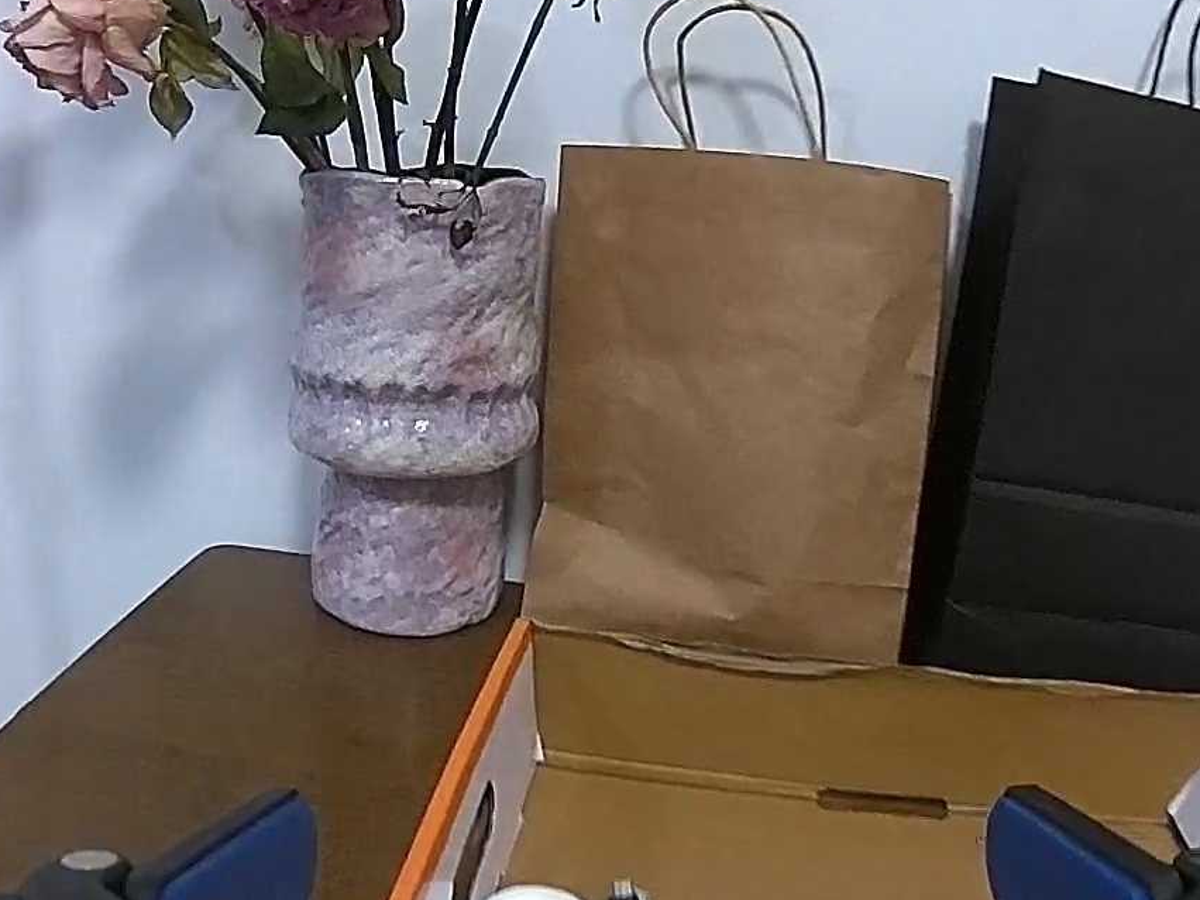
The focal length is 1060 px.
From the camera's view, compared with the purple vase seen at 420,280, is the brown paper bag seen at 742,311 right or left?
right

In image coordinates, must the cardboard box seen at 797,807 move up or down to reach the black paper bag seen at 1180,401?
up

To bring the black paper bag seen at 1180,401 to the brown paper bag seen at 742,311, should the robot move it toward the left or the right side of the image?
left

